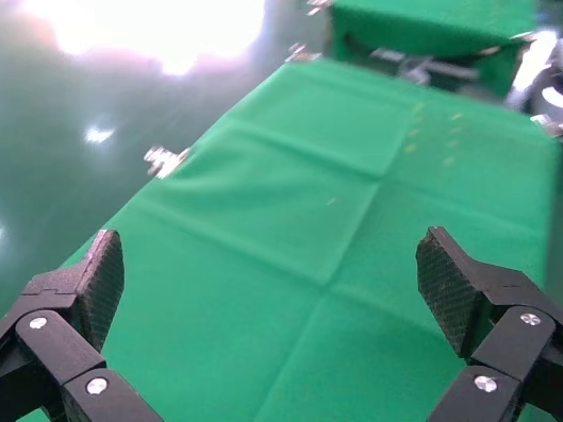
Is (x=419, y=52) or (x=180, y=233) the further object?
(x=419, y=52)

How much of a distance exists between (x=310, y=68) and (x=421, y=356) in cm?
67.2

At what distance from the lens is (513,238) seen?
73.8cm

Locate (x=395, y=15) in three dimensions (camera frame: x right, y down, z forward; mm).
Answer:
(320, -558, 1358)

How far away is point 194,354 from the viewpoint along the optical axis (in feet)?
1.70

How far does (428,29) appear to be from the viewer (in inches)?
53.45

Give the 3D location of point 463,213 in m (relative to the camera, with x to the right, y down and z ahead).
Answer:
(0.287, 0.004, 0.763)

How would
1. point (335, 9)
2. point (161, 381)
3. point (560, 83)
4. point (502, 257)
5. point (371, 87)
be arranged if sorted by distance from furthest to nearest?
point (560, 83) → point (335, 9) → point (371, 87) → point (502, 257) → point (161, 381)

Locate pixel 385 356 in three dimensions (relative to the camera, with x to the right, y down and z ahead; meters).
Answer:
(0.122, 0.174, 0.560)

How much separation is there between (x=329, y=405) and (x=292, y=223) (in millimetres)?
269

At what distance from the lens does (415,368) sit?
554 mm

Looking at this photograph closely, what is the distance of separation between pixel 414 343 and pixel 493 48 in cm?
105.9

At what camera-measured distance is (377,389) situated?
1.731ft

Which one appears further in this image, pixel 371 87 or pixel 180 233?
pixel 371 87

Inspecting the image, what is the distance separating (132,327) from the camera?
52.6 centimetres

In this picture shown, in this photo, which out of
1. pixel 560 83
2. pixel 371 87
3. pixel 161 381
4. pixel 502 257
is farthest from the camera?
pixel 560 83

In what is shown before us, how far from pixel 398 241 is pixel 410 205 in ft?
0.28

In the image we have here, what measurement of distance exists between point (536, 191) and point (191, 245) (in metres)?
0.59

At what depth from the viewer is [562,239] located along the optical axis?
5.475ft

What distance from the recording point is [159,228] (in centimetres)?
63.9

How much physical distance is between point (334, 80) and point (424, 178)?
31.6 centimetres

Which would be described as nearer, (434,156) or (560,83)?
(434,156)

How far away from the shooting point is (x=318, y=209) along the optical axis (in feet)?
2.36
